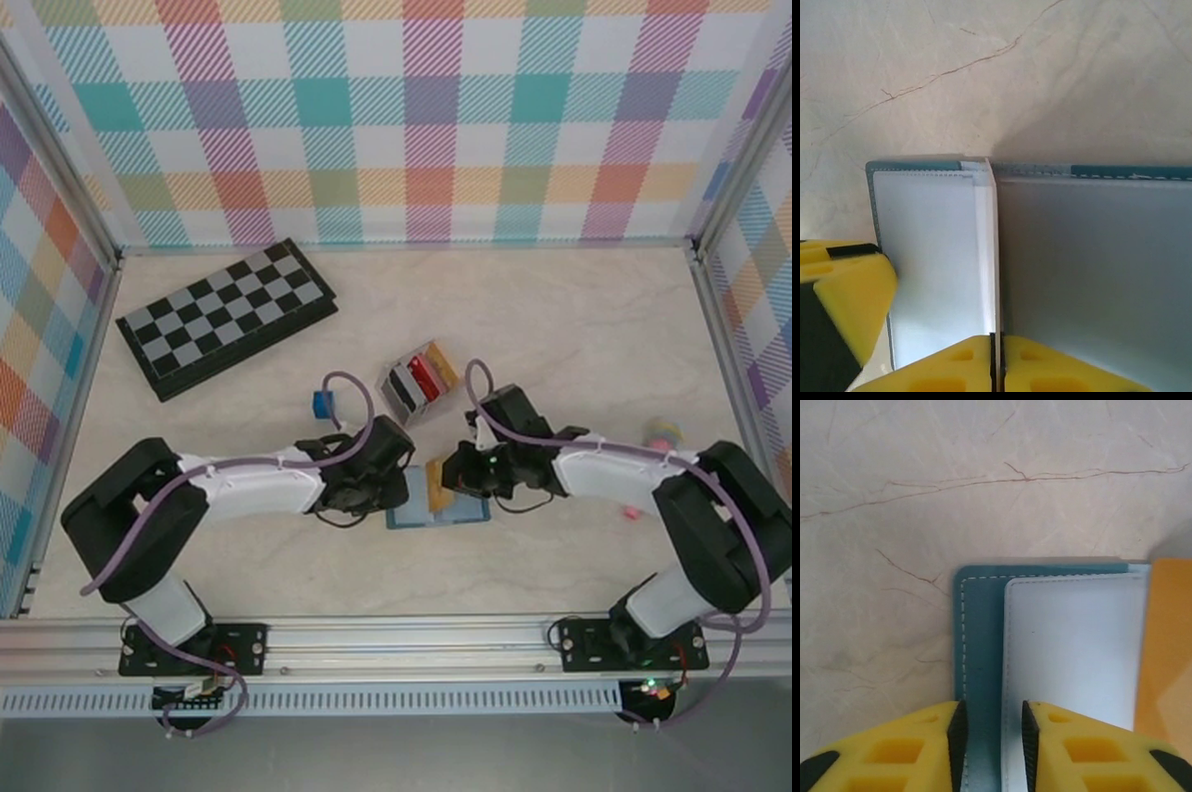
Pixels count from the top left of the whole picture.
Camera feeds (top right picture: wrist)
Move the end effector until it points at the wallet @ (1117, 274) — how far in each direction, sideways and vertical?

1.3 inches right / 0.6 inches up

How much does the wrist need to advance for the fingertips to be even with the wallet @ (1117, 274)?

0.6 inches

